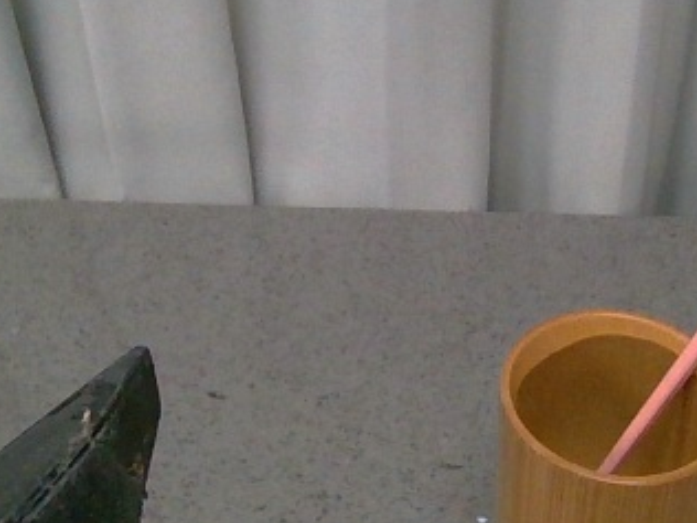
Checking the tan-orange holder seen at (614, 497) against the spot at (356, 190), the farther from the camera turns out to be the spot at (356, 190).
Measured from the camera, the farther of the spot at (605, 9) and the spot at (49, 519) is the spot at (605, 9).
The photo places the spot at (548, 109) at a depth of 61.3 centimetres.
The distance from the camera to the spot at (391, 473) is 45.0 centimetres.
